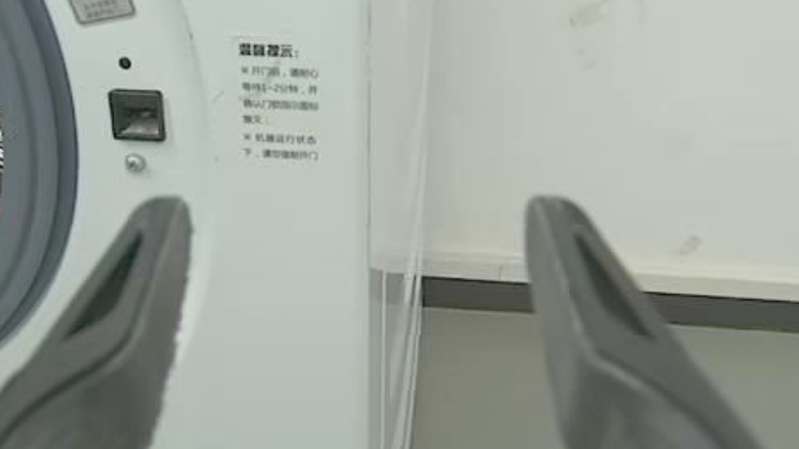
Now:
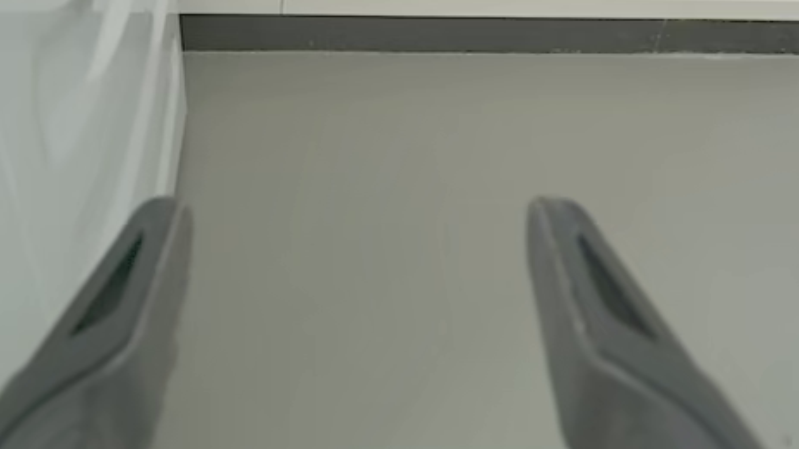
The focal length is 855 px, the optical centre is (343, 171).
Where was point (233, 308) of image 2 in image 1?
out of view
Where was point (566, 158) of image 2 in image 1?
[762, 427]
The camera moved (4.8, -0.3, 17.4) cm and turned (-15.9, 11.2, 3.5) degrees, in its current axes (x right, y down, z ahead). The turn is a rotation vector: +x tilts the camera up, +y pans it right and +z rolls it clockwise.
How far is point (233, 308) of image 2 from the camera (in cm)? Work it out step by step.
Match in image 1: out of view, so can't triangulate
Estimated depth ≈ 64.3 cm
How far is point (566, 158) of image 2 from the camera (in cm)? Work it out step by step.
Match in image 1: (762, 427)
Lens distortion: small
With the camera's turn undone = (762, 427) rotated by (15.9, -11.2, -3.5) degrees = (565, 155)
Disparity in y = 155 - 158 = -3 px, too small to triangulate
Estimated depth ≈ 78.5 cm
